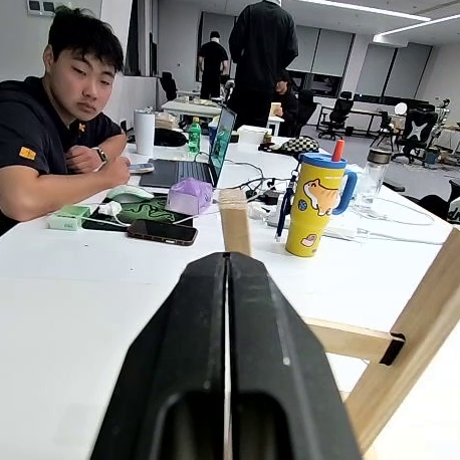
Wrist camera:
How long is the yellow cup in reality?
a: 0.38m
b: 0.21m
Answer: b: 0.21m
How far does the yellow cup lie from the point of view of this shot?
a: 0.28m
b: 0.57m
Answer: b: 0.57m
